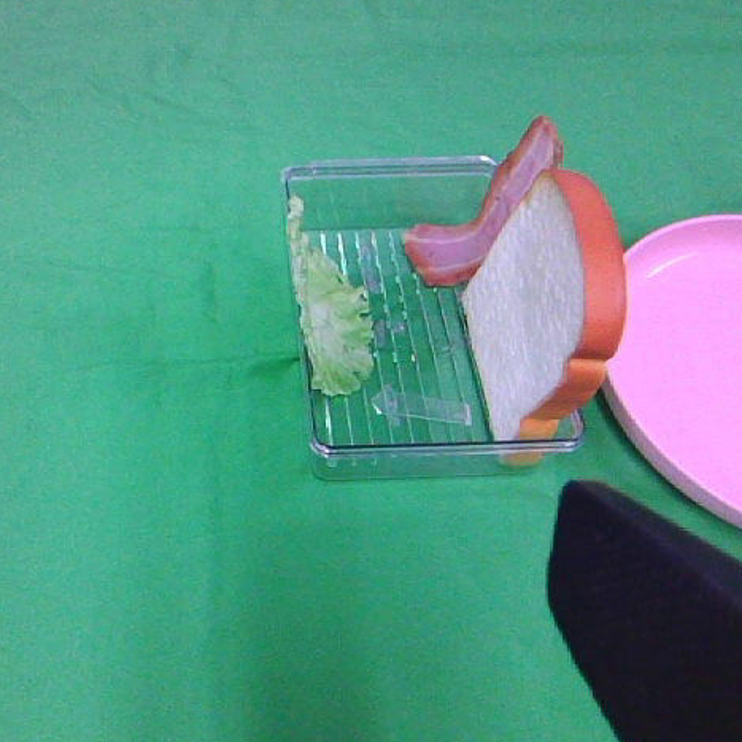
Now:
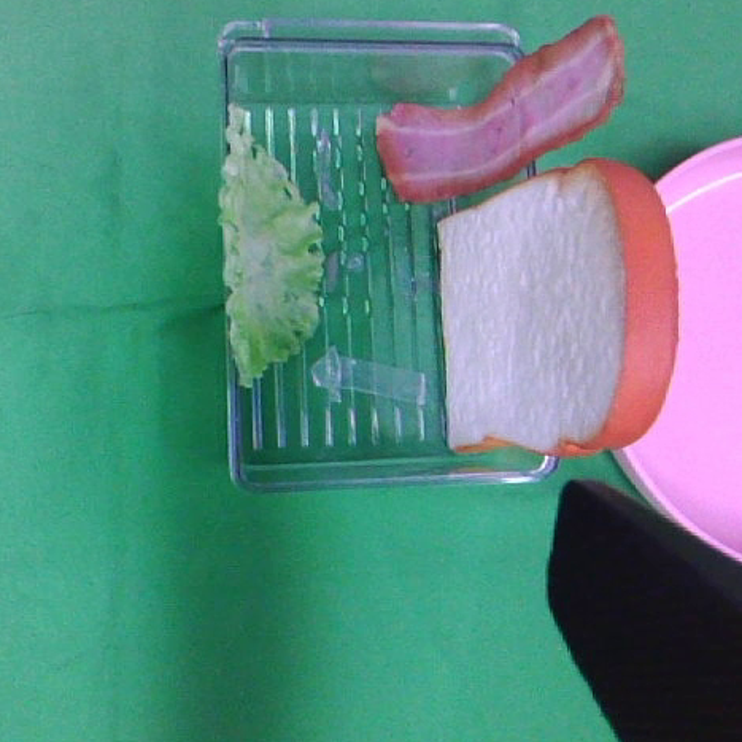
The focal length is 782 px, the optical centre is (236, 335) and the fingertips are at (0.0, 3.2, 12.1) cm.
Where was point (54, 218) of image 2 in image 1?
[167, 305]
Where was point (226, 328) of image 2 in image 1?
[300, 360]
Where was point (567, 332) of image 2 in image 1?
[551, 284]
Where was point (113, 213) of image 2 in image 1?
[210, 301]
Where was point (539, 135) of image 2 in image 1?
[518, 207]
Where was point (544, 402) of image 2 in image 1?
[550, 349]
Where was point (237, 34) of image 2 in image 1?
[292, 168]
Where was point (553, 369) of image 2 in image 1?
[549, 318]
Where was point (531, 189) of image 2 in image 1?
[512, 220]
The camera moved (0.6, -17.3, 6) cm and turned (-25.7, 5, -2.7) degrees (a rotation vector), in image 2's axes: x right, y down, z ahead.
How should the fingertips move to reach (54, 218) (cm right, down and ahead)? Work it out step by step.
Same point in image 1: (167, 305)
Lens distortion: small
Corrected for the turn = (167, 305) rotated by (25.7, -5, 2.7) degrees = (93, -88)
Disparity in y = -88 - 218 = -306 px
Pixels from centre = -88 - 335 = -423 px
Depth = (focal length * move down - pixels from centre * move ahead) / disparity = (782 * (-17.3) - (-423) * 6) / (-306) = (-13528.6 - (-2538)) / (-306) = -10990.6 / (-306) = 35.9 cm
Right of the camera = (x - centre x) * depth / focal length = (54 - 236) * 35.9 / 782 = -8.4 cm
Down from the camera = (y - centre y) * depth / focal length = (218 - 335) * 35.9 / 782 = -5.4 cm
From the fingertips = (right, down, depth) - fingertips = (-8.4, -5.4, 35.9) - (0.0, 3.2, 12.1) = (-8.4, -8.6, 23.8) cm
Would closing now pinch that exact spot? no
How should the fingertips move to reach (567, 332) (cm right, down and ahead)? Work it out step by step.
Same point in image 1: (551, 284)
Lens distortion: small
Corrected for the turn = (551, 284) rotated by (25.7, -5, 2.7) degrees = (521, -81)
Disparity in y = -81 - 332 = -413 px
Pixels from centre = -81 - 335 = -416 px
Depth = (focal length * move down - pixels from centre * move ahead) / disparity = (782 * (-17.3) - (-416) * 6) / (-413) = (-13528.6 - (-2496)) / (-413) = -11032.6 / (-413) = 26.7 cm
Right of the camera = (x - centre x) * depth / focal length = (567 - 236) * 26.7 / 782 = 11.3 cm
Down from the camera = (y - centre y) * depth / focal length = (332 - 335) * 26.7 / 782 = -0.1 cm
From the fingertips = (right, down, depth) - fingertips = (11.3, -0.1, 26.7) - (0.0, 3.2, 12.1) = (11.3, -3.3, 14.6) cm
Would closing now pinch that exact spot? no
